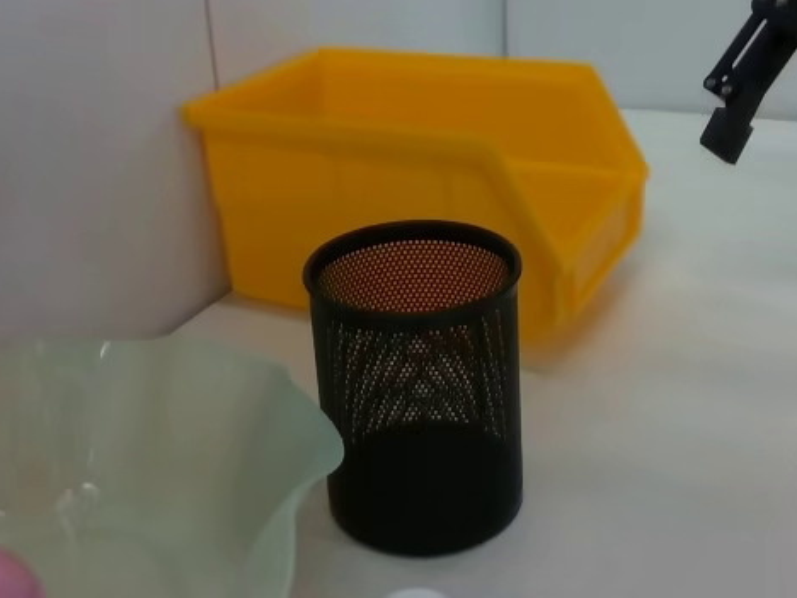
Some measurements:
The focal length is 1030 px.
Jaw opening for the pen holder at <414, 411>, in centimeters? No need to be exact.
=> 8 centimeters
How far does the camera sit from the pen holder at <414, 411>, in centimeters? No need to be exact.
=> 37 centimeters
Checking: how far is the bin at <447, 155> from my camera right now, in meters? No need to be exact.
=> 0.49 meters
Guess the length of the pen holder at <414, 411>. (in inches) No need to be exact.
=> 5 inches
